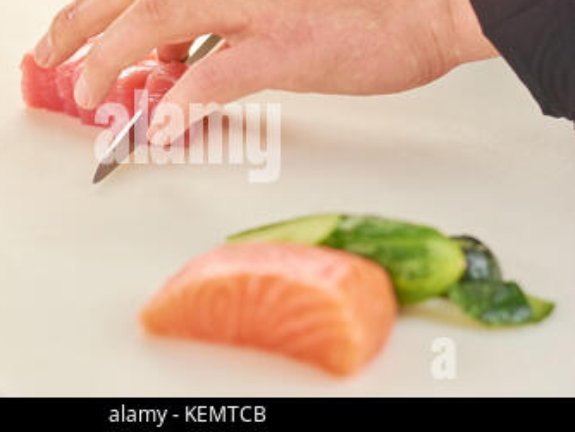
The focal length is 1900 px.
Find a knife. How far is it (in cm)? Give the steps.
Location: (142, 119)
Endpoints: (93, 181), (216, 35)
Span in pixels = sqrt((216 - 93)^2 + (181 - 35)^2) = 191 px
Real span: about 7.8 cm
Depth = focal length * real span / span in pixels = 1900 * 7.8 / 191 = 77.6 cm
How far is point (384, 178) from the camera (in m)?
0.78
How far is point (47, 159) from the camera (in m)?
0.79
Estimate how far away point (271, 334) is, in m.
0.66
